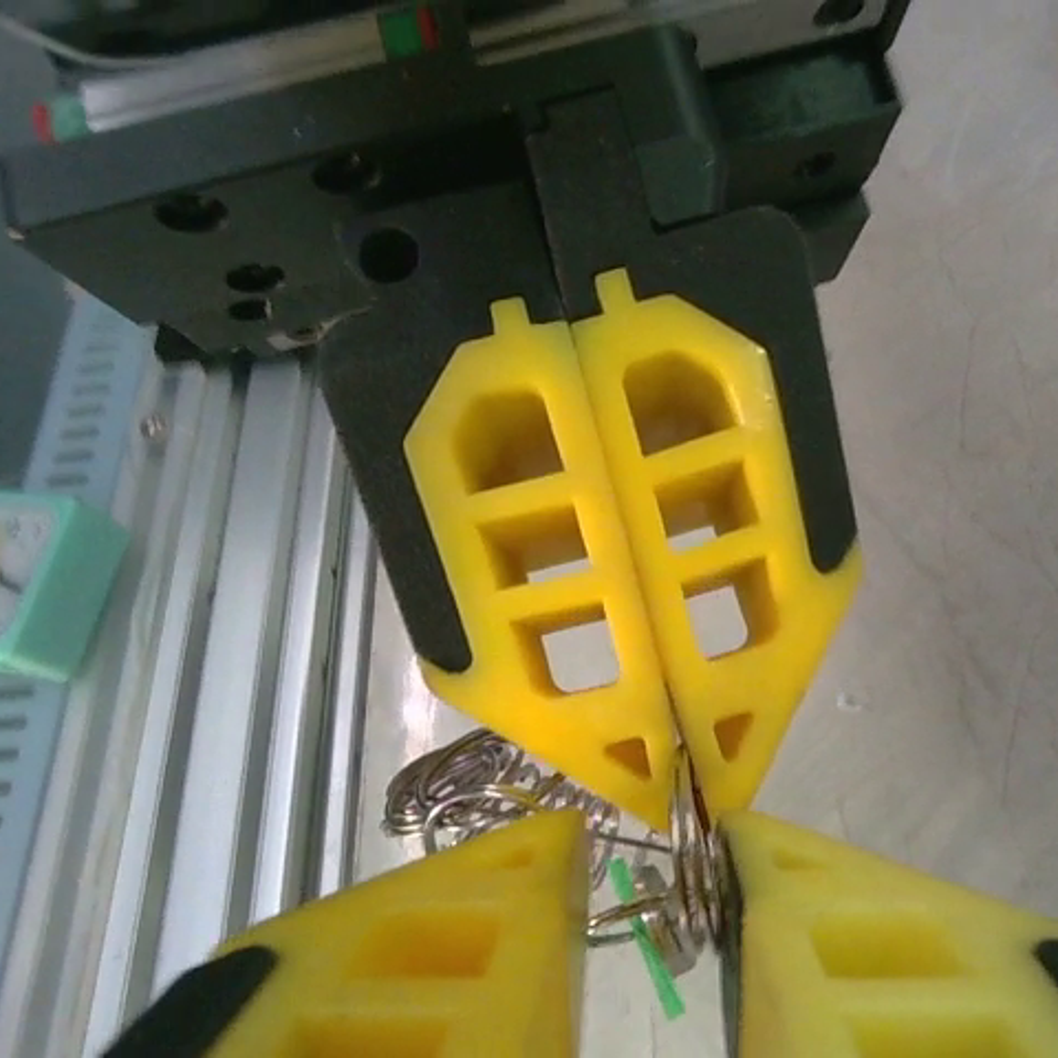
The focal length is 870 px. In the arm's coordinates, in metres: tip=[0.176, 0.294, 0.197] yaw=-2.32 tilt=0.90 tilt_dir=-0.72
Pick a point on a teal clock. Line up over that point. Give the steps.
Teal clock: pixel (29, 560)
Going straight down, the gripper lands at: (676, 910)
Error right in the picture ≈ -0.222 m
Error up in the picture ≈ 0.111 m
Picture right, in the arm's axes = (cos(yaw), sin(yaw)) = (cos(-2.32), sin(-2.32)) = (-0.681, -0.732)
Picture up, in the arm's axes = (-sin(yaw), cos(yaw)) = (0.732, -0.681)
Move = error right × picture right + error up × picture up = -0.222 × (-0.681, -0.732) + 0.111 × (0.732, -0.681) = (0.232, 0.087) m
New position = tip + move = (0.176, 0.294) + (0.232, 0.087) = (0.408, 0.381) m
Length of the move = √(0.232² + 0.087²) = 0.248 m
Lined up before the move (within 0.02 m)? 0.248 ≥ 0.02, so no
